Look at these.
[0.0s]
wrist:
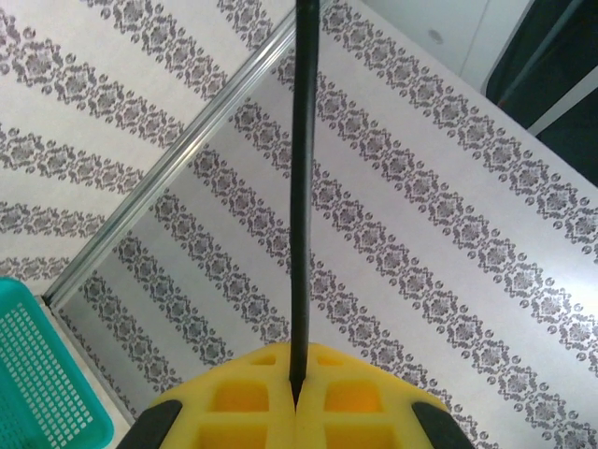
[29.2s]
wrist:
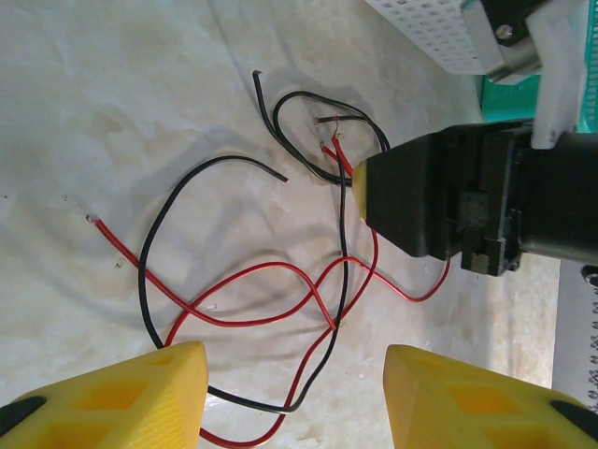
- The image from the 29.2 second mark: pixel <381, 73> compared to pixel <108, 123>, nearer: Pixel <108, 123>
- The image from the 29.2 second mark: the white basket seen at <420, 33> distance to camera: 30.2 centimeters
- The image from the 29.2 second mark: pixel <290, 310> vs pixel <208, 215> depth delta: 3.9 centimeters
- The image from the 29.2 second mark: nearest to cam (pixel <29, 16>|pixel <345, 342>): Pixel <29, 16>
